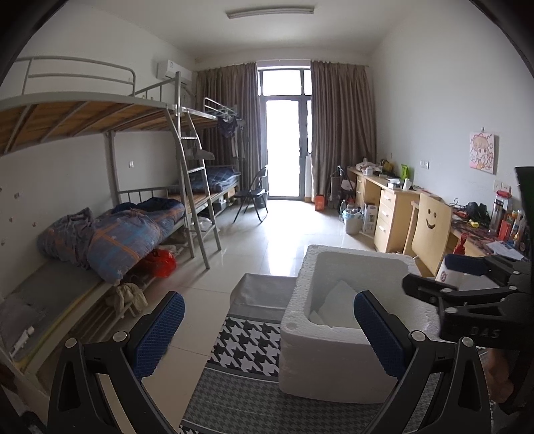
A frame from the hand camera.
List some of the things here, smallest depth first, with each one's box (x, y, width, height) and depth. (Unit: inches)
1. white styrofoam box: [279, 245, 157, 158]; 6.7 in
2. wooden chair: [403, 194, 49, 82]; 40.0 in
3. red plastic bag: [135, 249, 42, 28]; 59.3 in
4. wooden desk: [347, 168, 76, 84]; 61.7 in
5. white air conditioner: [157, 60, 35, 25]; 79.9 in
6. white trash bin: [343, 210, 21, 25]; 95.7 in
7. black folding chair: [233, 165, 35, 58]; 115.9 in
8. brown curtain: [196, 63, 65, 125]; 118.5 in
9. plaid blanket: [190, 166, 51, 27]; 120.8 in
10. brown curtain: [311, 61, 65, 136]; 122.0 in

